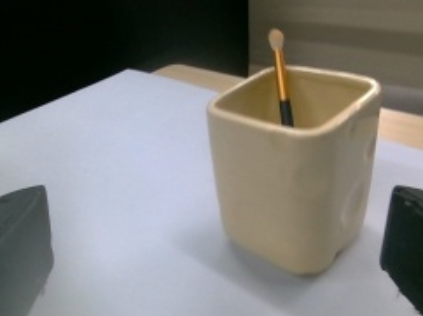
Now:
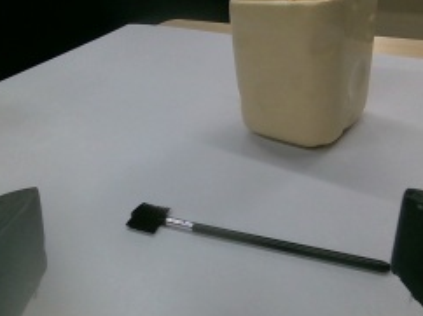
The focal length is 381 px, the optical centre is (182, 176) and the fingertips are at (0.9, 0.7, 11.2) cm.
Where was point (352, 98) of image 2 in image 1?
[345, 225]
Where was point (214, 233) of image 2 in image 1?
out of view
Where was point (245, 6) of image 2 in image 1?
[222, 119]
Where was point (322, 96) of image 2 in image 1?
[309, 229]
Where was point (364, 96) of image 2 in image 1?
[362, 215]
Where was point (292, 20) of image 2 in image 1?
[274, 148]
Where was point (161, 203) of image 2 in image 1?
out of view
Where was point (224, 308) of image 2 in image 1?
out of view
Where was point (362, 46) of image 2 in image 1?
[360, 168]
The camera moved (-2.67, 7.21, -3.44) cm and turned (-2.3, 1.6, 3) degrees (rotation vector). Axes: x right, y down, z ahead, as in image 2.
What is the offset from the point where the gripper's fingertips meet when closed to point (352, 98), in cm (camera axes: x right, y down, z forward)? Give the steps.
In image 1: (345, 225)
Lens distortion: small
Without the rotation = (345, 225) rotated by (2.3, -1.6, -3) degrees = (334, 201)
Shift in y = 201 - 98 = 103 px
Pixels from centre = 201 - 176 = 25 px
Depth = (focal length * move down - pixels from centre * move ahead) / shift = (381 * 7.21 - 25 * (-3.44)) / 103 = (2747.01 - (-86)) / 103 = 2833.01 / 103 = 27.5 cm
Right of the camera = (x - centre x) * depth / focal length = (352 - 182) * 27.5 / 381 = 12.3 cm
Down from the camera = (y - centre y) * depth / focal length = (98 - 176) * 27.5 / 381 = -5.6 cm
From the fingertips = (right, down, depth) - fingertips = (12.3, -5.6, 27.5) - (0.9, 0.7, 11.2) = (11.4, -6.3, 16.3) cm
Between the fingers? no
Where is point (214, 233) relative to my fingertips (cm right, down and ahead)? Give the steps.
In image 1: out of view, so can't triangulate
Estimated depth: about 24.0 cm
Right of the camera = (x - centre x) * depth / focal length = (214 - 182) * 24.0 / 381 = 2.0 cm
Down from the camera = (y - centre y) * depth / focal length = (233 - 176) * 24.0 / 381 = 3.6 cm
From the fingertips = (right, down, depth) - fingertips = (2.0, 3.6, 24.0) - (0.9, 0.7, 11.2) = (1.1, 2.9, 12.8) cm
Between the fingers? no
